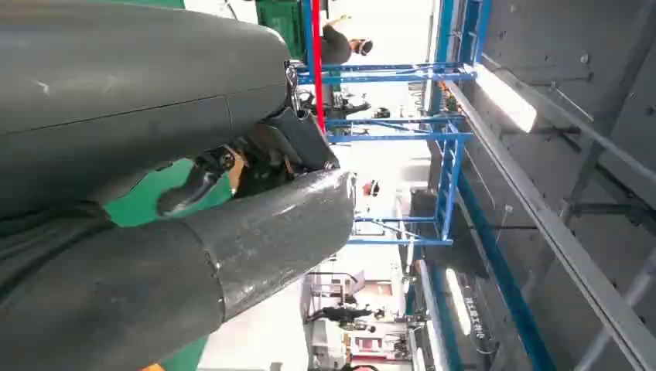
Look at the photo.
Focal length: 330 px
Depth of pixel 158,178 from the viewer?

~562 mm

